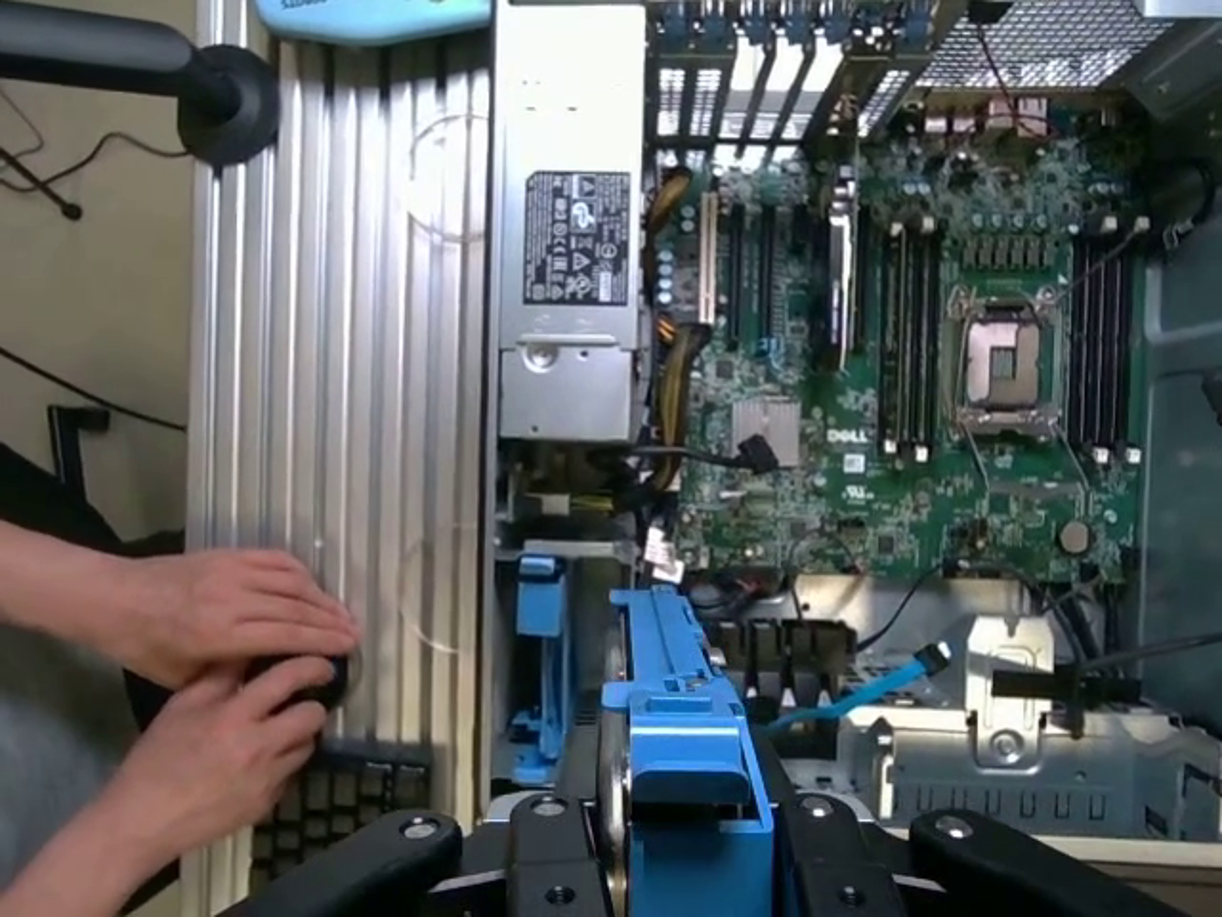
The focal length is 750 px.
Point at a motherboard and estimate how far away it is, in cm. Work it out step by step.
Pixel: (927, 342)
Edges: (899, 136), (899, 577)
Size in the image = 577 - 136 = 441 px
Physical size ≈ 29.4 cm
Depth = focal length * physical size / size in the image = 750 * 29.4 / 441 = 50.0 cm
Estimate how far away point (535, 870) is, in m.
0.09
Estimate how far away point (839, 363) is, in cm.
43.6
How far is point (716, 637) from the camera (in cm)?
43.6
